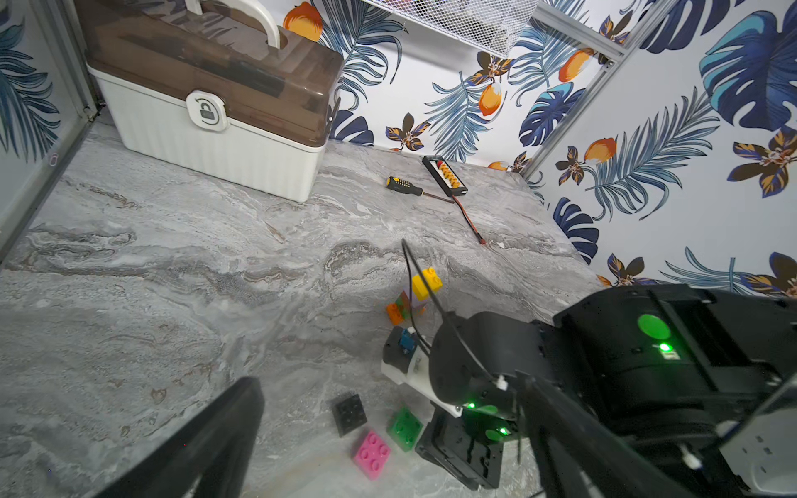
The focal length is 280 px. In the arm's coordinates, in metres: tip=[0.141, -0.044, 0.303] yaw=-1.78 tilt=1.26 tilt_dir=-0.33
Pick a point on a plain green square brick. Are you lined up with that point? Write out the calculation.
Plain green square brick: at (405, 431)
Going straight down, the gripper lands at: (290, 483)
Offset right in the image ≈ 0.127 m
Offset up in the image ≈ 0.049 m
Image right, in the arm's axes = (cos(yaw), sin(yaw)) = (cos(-1.78), sin(-1.78)) = (-0.208, -0.978)
Image up, in the arm's axes = (-sin(yaw), cos(yaw)) = (0.978, -0.208)
Move = offset right * image right + offset up * image up = 0.127 * (-0.208, -0.978) + 0.049 * (0.978, -0.208) = (0.022, -0.134) m
New position = tip + move = (0.141, -0.044) + (0.022, -0.134) = (0.163, -0.178) m
Distance to move = sqrt(0.022^2 + (-0.134)^2) = 0.136 m
Lined up (within 0.02 m)? 0.136 >= 0.02, so no
